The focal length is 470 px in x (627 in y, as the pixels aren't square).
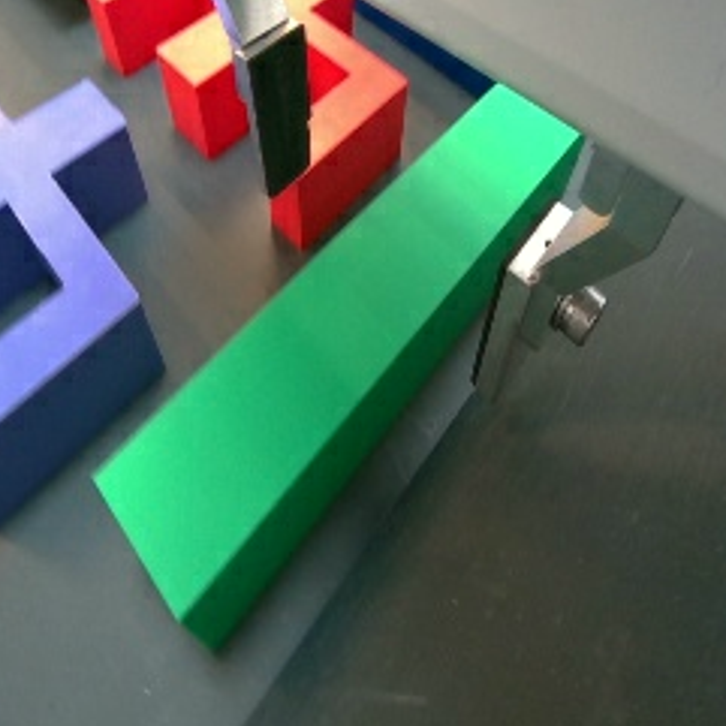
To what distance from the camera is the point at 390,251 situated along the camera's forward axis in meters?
0.153

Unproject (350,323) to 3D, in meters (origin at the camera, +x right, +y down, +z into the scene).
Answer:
(-0.004, -0.009, 0.141)

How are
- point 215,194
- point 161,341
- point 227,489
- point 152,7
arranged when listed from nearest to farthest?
point 227,489, point 161,341, point 215,194, point 152,7

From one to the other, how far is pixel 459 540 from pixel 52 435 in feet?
0.419

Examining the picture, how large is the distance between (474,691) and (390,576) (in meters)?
0.037

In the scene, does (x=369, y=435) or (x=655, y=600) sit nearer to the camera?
(x=655, y=600)

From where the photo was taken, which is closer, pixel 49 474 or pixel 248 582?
pixel 248 582

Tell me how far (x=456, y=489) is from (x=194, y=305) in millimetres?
116

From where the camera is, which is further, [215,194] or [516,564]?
[215,194]

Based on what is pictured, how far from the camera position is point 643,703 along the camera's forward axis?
0.076 meters

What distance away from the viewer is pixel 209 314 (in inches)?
7.26

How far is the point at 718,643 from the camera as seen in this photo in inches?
3.03

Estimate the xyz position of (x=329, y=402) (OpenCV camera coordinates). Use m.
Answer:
(-0.009, 0.008, 0.129)

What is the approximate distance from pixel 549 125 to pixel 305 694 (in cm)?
17.5

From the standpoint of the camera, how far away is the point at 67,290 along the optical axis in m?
0.149

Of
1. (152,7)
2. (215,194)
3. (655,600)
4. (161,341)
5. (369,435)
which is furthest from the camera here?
(152,7)

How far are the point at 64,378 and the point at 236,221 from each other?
90 mm

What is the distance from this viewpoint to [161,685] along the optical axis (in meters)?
0.131

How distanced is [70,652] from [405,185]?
15.2 cm

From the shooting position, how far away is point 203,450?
0.399 ft

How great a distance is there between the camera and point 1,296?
17.8 centimetres

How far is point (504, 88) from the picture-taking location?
0.193 meters

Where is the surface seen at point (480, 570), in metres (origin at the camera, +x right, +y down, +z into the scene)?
(0.027, 0.036, 0.109)
